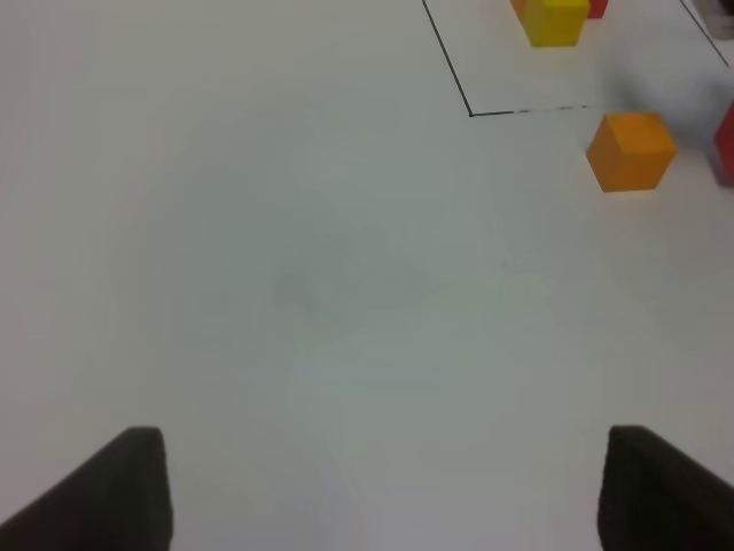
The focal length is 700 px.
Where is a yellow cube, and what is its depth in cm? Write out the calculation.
Pixel: (552, 22)
Opposite edges: (523, 23), (583, 23)
Apparent span = 583 − 523 = 60 px
Physical span ≈ 4.8 cm
Depth = focal length × physical span / apparent span = 700 × 4.8 / 60 = 56.0 cm
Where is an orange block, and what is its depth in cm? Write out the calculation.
Pixel: (633, 149)
Opposite edges: (587, 154), (675, 149)
Apparent span = √((675 − 587)² + (154 − 149)²) = 88 px
Physical span ≈ 6.0 cm
Depth = focal length × physical span / apparent span = 700 × 6.0 / 88 = 47.7 cm
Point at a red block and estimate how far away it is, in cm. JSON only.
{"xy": [725, 137], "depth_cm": 50.1}
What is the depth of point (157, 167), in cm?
48.4
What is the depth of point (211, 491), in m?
0.354
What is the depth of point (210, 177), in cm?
48.1
